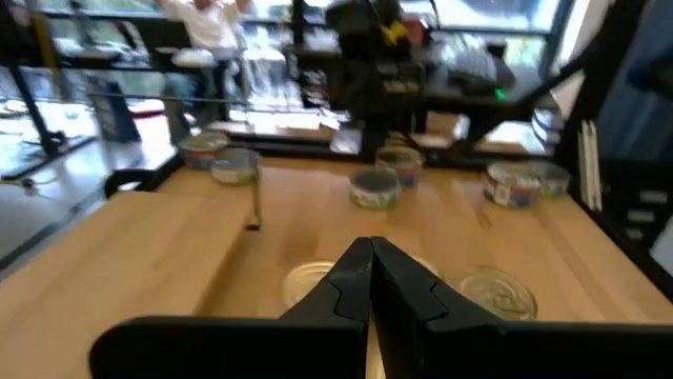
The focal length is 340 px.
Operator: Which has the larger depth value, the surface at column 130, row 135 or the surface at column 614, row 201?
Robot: surface at column 130, row 135
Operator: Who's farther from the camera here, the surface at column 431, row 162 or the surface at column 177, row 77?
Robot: surface at column 177, row 77
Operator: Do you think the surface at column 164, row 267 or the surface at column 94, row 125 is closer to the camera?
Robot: surface at column 164, row 267
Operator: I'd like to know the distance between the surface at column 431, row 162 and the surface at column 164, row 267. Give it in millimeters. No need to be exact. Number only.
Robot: 468
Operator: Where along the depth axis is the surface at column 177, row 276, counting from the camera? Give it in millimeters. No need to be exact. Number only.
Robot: 325
